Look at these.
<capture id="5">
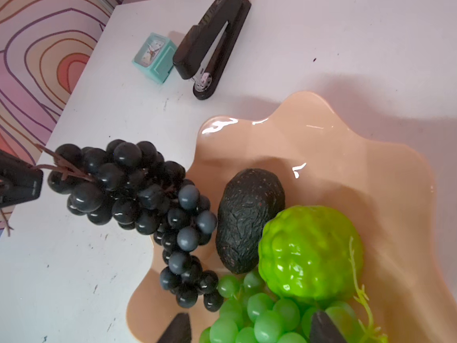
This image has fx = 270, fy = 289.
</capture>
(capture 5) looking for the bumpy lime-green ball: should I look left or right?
Right.

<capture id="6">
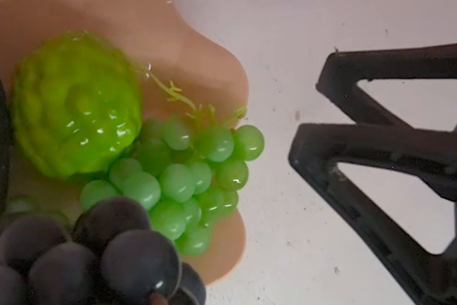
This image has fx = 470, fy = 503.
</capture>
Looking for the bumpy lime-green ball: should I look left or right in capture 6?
Left.

